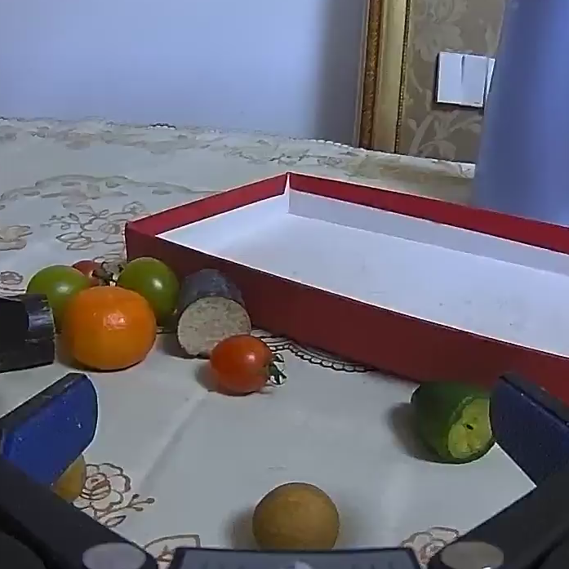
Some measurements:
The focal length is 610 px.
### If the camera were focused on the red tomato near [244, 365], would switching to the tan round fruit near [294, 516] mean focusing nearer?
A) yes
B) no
A

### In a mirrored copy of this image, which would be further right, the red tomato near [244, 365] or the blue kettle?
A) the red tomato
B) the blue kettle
A

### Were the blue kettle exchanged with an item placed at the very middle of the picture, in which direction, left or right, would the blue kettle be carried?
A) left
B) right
A

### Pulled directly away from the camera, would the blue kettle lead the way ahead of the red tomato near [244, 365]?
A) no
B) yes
B

